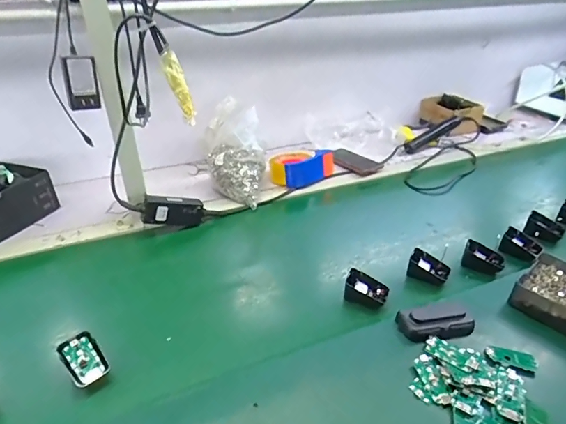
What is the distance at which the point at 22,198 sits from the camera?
812 mm

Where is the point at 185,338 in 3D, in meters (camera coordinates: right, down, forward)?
(-0.193, 0.251, 0.799)

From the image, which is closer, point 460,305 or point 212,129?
point 460,305

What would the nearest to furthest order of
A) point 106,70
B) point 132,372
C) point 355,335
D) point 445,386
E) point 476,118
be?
point 445,386
point 355,335
point 106,70
point 132,372
point 476,118

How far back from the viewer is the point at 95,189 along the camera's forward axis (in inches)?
36.56

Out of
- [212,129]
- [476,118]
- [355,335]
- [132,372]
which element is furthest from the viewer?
[476,118]

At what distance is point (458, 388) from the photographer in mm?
505

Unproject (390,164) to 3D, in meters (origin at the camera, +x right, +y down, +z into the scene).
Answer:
(0.291, -0.129, 1.090)

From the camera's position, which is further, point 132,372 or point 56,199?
point 56,199

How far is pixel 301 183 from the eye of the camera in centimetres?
101.0

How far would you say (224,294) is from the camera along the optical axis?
832 millimetres

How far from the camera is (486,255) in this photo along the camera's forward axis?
28.31 inches

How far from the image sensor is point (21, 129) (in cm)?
89.3

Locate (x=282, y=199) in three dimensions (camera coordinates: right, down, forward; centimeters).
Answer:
(-0.1, -2.8, 93.0)

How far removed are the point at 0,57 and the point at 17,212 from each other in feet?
1.036

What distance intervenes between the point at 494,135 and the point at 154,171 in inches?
40.72

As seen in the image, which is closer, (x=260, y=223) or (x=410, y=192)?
(x=260, y=223)

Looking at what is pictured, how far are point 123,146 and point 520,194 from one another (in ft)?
3.080

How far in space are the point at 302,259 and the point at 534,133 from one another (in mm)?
926

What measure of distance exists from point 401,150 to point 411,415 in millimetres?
818

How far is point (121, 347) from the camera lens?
0.771 metres

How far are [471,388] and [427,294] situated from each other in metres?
0.186

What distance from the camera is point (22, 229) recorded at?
0.815m
